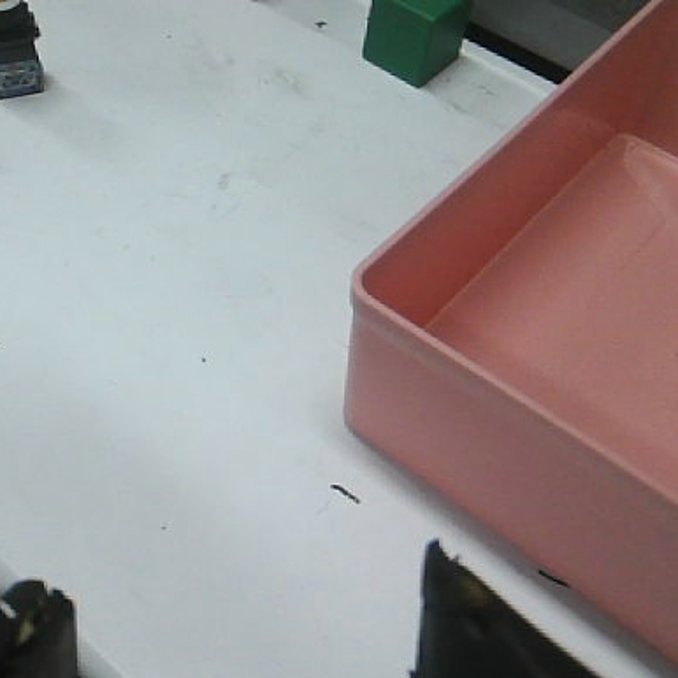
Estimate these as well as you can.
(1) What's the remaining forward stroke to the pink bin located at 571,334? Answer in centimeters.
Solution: About 34.3 cm
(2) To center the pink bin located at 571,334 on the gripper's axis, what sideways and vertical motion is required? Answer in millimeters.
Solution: 177 mm right, then 57 mm down
